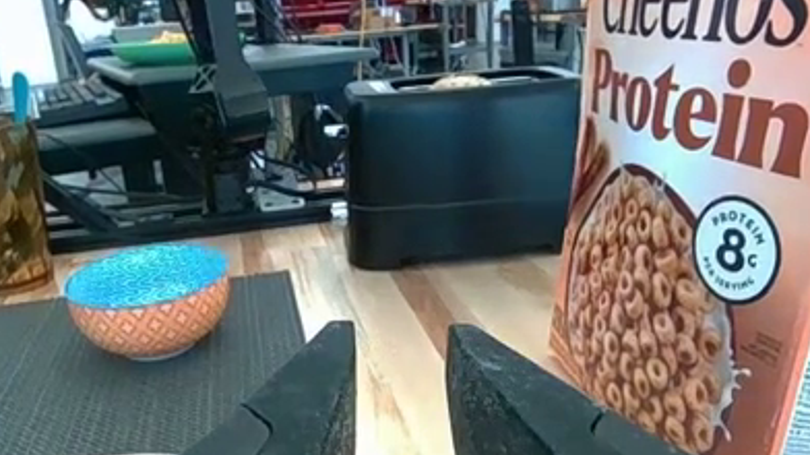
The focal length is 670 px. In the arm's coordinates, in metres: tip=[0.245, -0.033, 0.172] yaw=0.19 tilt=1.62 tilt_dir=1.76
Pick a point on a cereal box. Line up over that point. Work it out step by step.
Cereal box: at (790, 46)
Where the gripper would land: below the image
Gap right in the image ≈ 0.150 m
Gap up in the image ≈ 0.144 m
Image right, in the arm's axes = (cos(yaw), sin(yaw)) = (cos(0.19), sin(0.19)) = (0.982, 0.189)
Image up, in the arm's axes = (-sin(yaw), cos(yaw)) = (-0.189, 0.982)
Move = gap right × image right + gap up × image up = 0.150 × (0.982, 0.189) + 0.144 × (-0.189, 0.982) = (0.120, 0.170) m
Target = tip + move = (0.245, -0.033) + (0.120, 0.170) = (0.365, 0.137) m
Length of the move = √(0.120² + 0.170²) = 0.208 m
Lined up before the move (within 0.02 m)? 0.208 ≥ 0.02, so no
